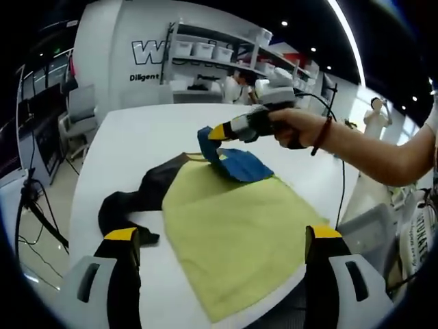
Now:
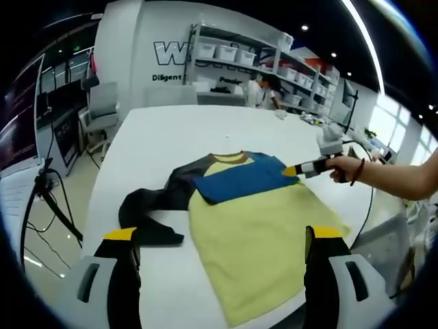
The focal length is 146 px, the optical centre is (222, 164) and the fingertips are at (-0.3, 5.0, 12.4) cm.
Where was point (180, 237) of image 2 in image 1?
[156, 237]
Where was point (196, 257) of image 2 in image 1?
[172, 255]
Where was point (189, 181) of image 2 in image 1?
[163, 181]
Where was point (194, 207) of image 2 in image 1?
[168, 206]
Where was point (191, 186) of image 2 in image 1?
[165, 186]
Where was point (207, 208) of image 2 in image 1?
[181, 207]
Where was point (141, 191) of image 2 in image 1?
[117, 194]
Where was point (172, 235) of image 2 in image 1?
[148, 235]
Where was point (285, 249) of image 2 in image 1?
[261, 244]
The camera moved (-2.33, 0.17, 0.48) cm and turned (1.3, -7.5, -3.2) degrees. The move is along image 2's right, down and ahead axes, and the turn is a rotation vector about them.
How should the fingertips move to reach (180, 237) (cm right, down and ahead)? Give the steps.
Match in image 1: (156, 237)
Lens distortion: too large to triangulate
Depth by eye ≈ 22.4 cm
Right of the camera ≈ -7.3 cm
Down from the camera ≈ 12.9 cm
Offset = (right, down, depth) - fingertips = (-7.3, 12.9, 22.4) - (-0.3, 5.0, 12.4) = (-7.0, 7.9, 10.0) cm
Would the fingertips close on that exact spot? no
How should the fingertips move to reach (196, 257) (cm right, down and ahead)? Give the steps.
Match in image 1: (172, 255)
Lens distortion: too large to triangulate
Depth by eye ≈ 20.3 cm
Right of the camera ≈ -4.4 cm
Down from the camera ≈ 15.4 cm
Offset = (right, down, depth) - fingertips = (-4.4, 15.4, 20.3) - (-0.3, 5.0, 12.4) = (-4.1, 10.4, 7.9) cm
Would the fingertips close on that exact spot? no
